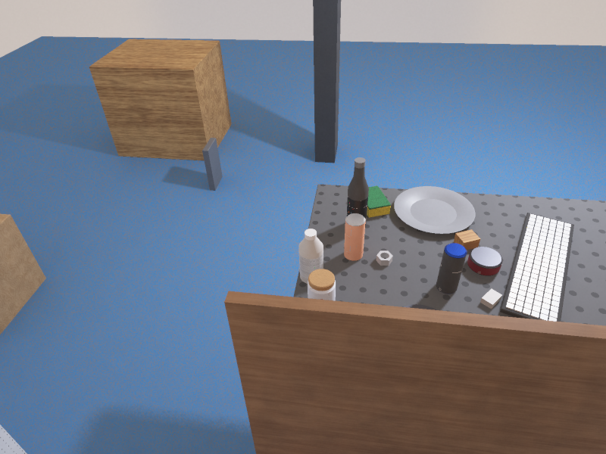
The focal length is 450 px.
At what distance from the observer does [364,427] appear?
2.451 feet

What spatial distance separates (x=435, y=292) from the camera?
1.153 metres

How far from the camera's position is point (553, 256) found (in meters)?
1.220

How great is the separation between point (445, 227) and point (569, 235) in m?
0.344

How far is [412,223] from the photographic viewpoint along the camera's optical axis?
4.429 ft

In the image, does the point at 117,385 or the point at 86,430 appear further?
the point at 117,385

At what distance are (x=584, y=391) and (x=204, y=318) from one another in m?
1.798

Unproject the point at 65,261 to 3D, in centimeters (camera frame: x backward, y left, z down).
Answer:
(-251.1, 133.3, 19.3)

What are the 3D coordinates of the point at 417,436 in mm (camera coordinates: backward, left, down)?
(-739, -190, 346)

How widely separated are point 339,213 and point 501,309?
55.1 centimetres

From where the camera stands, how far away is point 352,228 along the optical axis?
1.173 meters

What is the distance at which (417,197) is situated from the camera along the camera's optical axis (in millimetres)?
1463

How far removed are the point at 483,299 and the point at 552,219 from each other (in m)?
0.437

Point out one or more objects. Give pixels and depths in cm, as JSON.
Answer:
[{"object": "keyboard", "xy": [539, 270], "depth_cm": 118.4}, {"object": "bottle", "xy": [358, 190], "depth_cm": 125.9}, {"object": "can", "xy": [485, 261], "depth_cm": 118.6}]

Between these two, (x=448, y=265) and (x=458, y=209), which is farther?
(x=458, y=209)

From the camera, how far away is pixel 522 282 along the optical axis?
1148mm

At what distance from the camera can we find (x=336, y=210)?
4.705 ft
